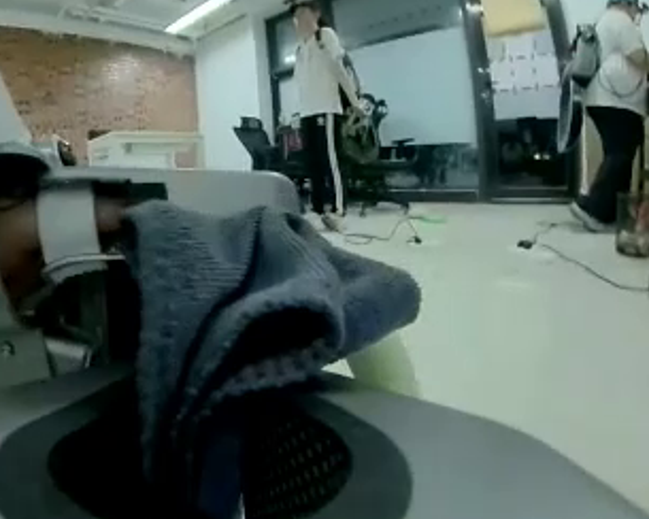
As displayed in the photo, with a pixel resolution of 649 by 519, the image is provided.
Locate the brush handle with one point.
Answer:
(398, 362)

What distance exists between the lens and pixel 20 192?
7.4 cm

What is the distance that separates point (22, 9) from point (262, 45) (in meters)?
3.135

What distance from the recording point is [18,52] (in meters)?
1.946

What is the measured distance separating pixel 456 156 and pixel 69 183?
357.6cm

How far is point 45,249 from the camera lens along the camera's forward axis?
0.265ft

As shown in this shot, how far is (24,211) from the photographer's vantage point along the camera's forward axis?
7.6 centimetres

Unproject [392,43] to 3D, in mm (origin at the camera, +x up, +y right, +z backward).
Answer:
(2283, 885, -3161)

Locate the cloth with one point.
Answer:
(233, 281)

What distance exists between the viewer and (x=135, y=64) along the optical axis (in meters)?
3.294

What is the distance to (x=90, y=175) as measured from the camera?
0.278 feet

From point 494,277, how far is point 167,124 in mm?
4393

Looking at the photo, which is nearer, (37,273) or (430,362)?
(37,273)

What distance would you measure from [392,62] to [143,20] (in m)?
3.248

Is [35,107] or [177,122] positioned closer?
[35,107]

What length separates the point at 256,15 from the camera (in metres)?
3.522

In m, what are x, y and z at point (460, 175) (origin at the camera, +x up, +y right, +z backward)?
(0.788, 1.393, -3.250)

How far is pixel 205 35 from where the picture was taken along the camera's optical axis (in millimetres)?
3887

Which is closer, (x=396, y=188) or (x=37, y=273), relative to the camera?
(x=37, y=273)
